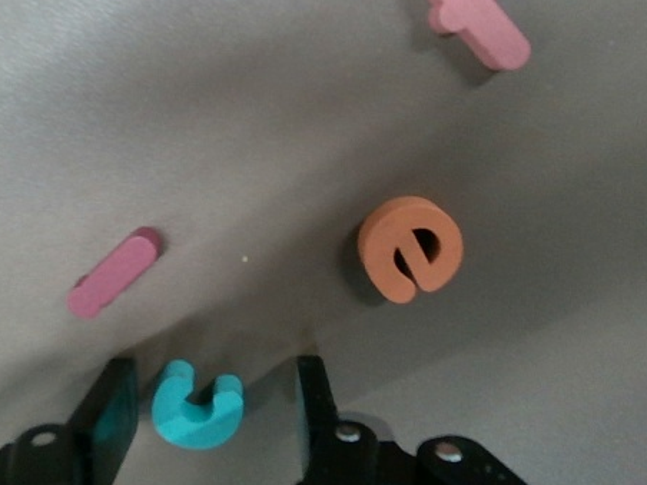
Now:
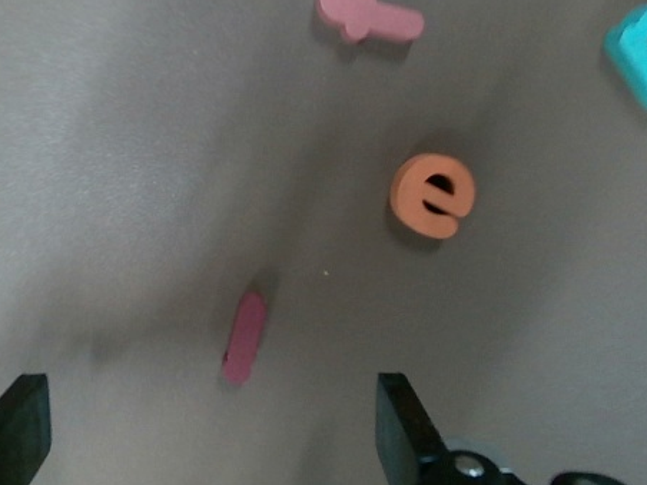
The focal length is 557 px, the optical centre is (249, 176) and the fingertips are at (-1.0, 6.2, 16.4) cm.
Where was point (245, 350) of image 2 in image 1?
[107, 287]
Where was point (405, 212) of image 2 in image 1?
[370, 249]
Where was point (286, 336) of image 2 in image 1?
[162, 298]
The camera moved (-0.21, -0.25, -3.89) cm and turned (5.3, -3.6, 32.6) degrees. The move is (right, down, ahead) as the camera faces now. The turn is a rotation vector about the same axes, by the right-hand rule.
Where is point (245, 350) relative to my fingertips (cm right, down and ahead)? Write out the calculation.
Match in image 1: (107, 287)
Lens distortion: small
Without the rotation = (107, 287) rotated by (-5.3, 3.6, -32.6) degrees = (236, 389)
Shift in y = 389 − 350 = 39 px
Pixels from centre = 389 − 176 = 213 px
Depth = (focal length × move down − pixels from centre × move ahead) ÷ shift = (557 × (-0.25) − 213 × (-3.89)) ÷ 39 = (-139.25 − (-828.57)) ÷ 39 = 689.32 ÷ 39 = 17.7 cm
Right of the camera = (x − centre x) × depth ÷ focal length = (245 − 249) × 17.7 ÷ 557 = -0.1 cm
Down from the camera = (y − centre y) × depth ÷ focal length = (350 − 176) × 17.7 ÷ 557 = 5.5 cm
From the fingertips = (right, down, depth) − fingertips = (-0.1, 5.5, 17.7) − (-1.0, 6.2, 16.4) = (0.9, -0.7, 1.3) cm
Would the fingertips close on that exact spot? maybe
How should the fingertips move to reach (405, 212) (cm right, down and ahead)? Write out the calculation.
Match in image 1: (370, 249)
Lens distortion: small
Without the rotation = (370, 249) rotated by (-5.3, 3.6, -32.6) degrees = (442, 212)
Shift in x = 442 − 405 = 37 px
Pixels from centre = 442 − 249 = 193 px
Depth = (focal length × move right − pixels from centre × move ahead) ÷ shift = (557 × (-0.21) − 193 × (-3.89)) ÷ 37 = (-116.97 − (-750.77)) ÷ 37 = 633.8 ÷ 37 = 17.1 cm
Right of the camera = (x − centre x) × depth ÷ focal length = (405 − 249) × 17.1 ÷ 557 = 4.8 cm
Down from the camera = (y − centre y) × depth ÷ focal length = (212 − 176) × 17.1 ÷ 557 = 1.1 cm
From the fingertips = (right, down, depth) − fingertips = (4.8, 1.1, 17.1) − (-1.0, 6.2, 16.4) = (5.8, -5.1, 0.7) cm
Would the fingertips close on that exact spot? no
